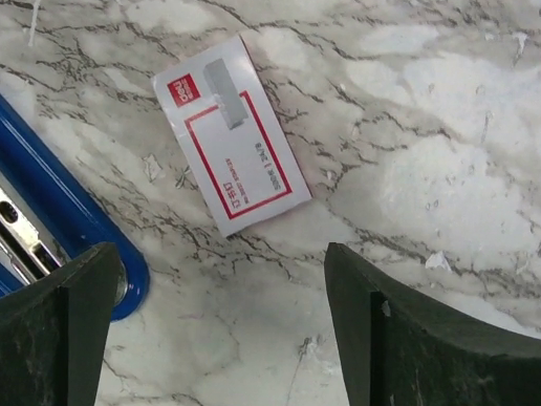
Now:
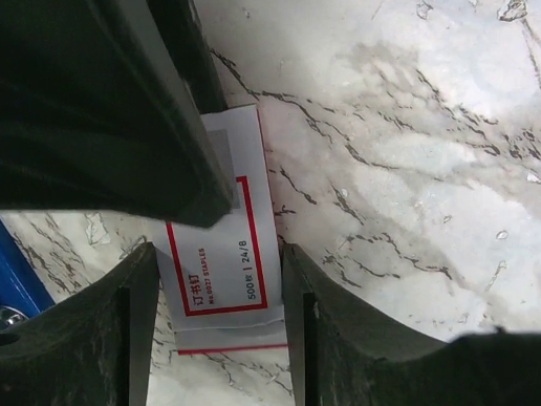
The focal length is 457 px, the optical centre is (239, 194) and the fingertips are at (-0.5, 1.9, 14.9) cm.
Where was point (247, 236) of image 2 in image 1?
[261, 138]
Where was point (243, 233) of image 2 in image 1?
[257, 137]
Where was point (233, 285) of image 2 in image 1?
[260, 183]
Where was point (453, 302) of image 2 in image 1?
[457, 158]
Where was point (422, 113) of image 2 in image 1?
[386, 9]
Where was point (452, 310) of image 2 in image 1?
[459, 164]
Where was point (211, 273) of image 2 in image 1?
[240, 177]
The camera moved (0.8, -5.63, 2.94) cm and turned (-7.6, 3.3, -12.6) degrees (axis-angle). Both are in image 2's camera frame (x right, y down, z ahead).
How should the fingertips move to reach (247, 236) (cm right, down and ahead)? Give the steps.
Match in image 1: (261, 138)
Lens distortion: small
Corrected for the turn = (261, 138) rotated by (7.6, -3.3, 12.6) degrees = (254, 79)
Parallax in y = 79 - 236 = -157 px
Pixels from centre = 79 - 194 = -115 px
Depth = (focal length * move down - pixels from centre * move ahead) / parallax = (457 * (-5.63) - (-115) * 2.94) / (-157) = (-2572.91 - (-338.1)) / (-157) = -2234.81 / (-157) = 14.2 cm
Right of the camera = (x - centre x) * depth / focal length = (247 - 239) * 14.2 / 457 = 0.2 cm
Down from the camera = (y - centre y) * depth / focal length = (236 - 194) * 14.2 / 457 = 1.3 cm
From the fingertips = (right, down, depth) - fingertips = (0.2, 1.3, 14.2) - (-0.5, 1.9, 14.9) = (0.7, -0.6, -0.7) cm
Between the fingers? yes
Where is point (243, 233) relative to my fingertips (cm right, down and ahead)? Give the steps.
Match in image 1: (257, 137)
Lens distortion: small
Corrected for the turn = (257, 137) rotated by (7.6, -3.3, 12.6) degrees = (250, 77)
Parallax in y = 77 - 233 = -156 px
Pixels from centre = 77 - 194 = -117 px
Depth = (focal length * move down - pixels from centre * move ahead) / parallax = (457 * (-5.63) - (-117) * 2.94) / (-156) = (-2572.91 - (-343.98)) / (-156) = -2228.93 / (-156) = 14.3 cm
Right of the camera = (x - centre x) * depth / focal length = (243 - 239) * 14.3 / 457 = 0.1 cm
Down from the camera = (y - centre y) * depth / focal length = (233 - 194) * 14.3 / 457 = 1.2 cm
From the fingertips = (right, down, depth) - fingertips = (0.1, 1.2, 14.3) - (-0.5, 1.9, 14.9) = (0.6, -0.7, -0.6) cm
Between the fingers? yes
